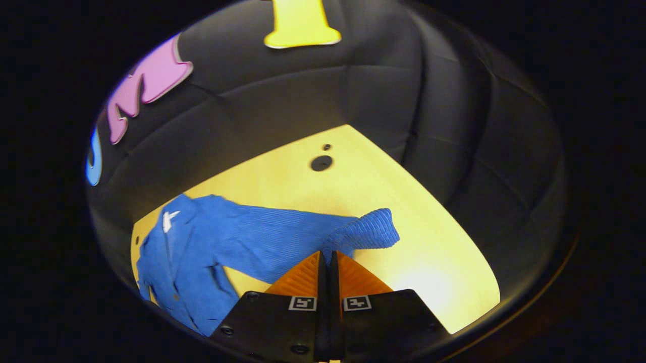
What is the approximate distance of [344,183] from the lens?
28.7 centimetres

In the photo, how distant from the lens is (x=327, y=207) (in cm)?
25.8

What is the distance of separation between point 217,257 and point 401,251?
0.949ft

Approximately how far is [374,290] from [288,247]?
168 mm

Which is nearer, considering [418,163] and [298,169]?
[298,169]

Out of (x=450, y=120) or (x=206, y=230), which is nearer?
(x=206, y=230)

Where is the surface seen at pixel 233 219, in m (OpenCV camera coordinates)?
(-0.174, 0.075, 0.271)

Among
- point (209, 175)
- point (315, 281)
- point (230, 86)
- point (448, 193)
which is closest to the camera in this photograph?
point (315, 281)

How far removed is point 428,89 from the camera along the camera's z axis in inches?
14.72

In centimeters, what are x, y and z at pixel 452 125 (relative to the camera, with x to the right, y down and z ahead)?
(45.3, -23.8, 39.3)

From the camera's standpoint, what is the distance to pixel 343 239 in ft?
0.503

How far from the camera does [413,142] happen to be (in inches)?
22.29

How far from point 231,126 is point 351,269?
396 mm

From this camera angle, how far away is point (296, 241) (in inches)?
8.73

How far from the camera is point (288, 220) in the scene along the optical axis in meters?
0.251

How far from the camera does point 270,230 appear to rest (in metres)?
0.242

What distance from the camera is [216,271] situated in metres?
0.186

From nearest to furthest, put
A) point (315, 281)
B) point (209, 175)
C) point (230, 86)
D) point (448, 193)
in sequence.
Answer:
point (315, 281)
point (230, 86)
point (209, 175)
point (448, 193)

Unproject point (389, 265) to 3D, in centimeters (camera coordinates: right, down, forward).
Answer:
(8.5, 11.7, 17.1)

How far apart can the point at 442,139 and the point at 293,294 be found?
0.651 meters

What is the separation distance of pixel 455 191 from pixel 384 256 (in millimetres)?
589

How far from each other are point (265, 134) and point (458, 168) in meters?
0.678
